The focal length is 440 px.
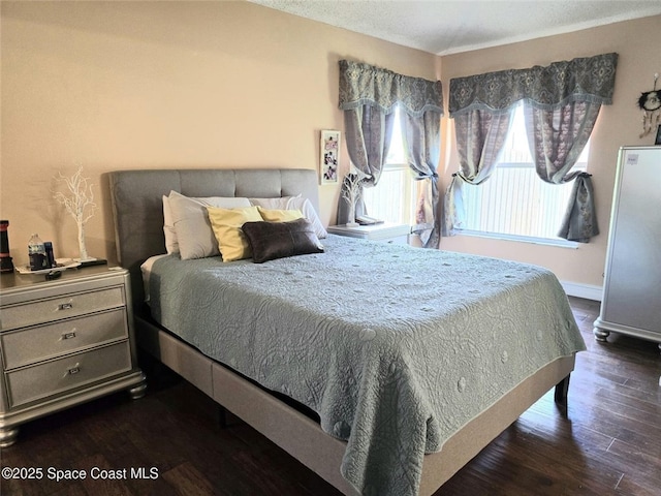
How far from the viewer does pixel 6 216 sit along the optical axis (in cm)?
240

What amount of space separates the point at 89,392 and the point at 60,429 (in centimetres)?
21

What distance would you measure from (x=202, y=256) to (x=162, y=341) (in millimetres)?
552

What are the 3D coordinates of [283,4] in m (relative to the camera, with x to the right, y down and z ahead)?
(-0.36, -1.89, 3.39)

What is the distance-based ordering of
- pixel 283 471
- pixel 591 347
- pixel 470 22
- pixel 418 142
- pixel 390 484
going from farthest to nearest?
pixel 418 142, pixel 470 22, pixel 591 347, pixel 283 471, pixel 390 484

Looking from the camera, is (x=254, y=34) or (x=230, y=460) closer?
(x=230, y=460)

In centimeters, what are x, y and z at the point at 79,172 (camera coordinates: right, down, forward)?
(-152, -46, 263)

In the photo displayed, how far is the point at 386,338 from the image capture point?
4.81 feet

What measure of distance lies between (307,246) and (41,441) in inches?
67.9

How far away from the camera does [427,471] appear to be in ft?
4.92

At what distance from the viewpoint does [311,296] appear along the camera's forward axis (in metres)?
1.92

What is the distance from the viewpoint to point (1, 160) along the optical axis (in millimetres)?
2361

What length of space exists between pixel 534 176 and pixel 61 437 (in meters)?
4.52

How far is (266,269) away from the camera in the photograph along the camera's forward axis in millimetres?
2436

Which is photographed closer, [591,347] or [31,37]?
[31,37]

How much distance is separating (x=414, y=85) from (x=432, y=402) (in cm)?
383

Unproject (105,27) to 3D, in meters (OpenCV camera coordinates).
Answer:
(-1.36, -1.33, 2.63)

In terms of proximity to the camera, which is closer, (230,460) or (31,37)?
(230,460)

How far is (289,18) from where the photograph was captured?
3537 mm

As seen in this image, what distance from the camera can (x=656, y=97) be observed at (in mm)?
3646

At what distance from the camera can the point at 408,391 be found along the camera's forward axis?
1.39m

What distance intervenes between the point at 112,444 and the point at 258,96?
102 inches

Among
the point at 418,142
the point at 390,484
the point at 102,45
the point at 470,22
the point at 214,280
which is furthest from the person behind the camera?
the point at 418,142
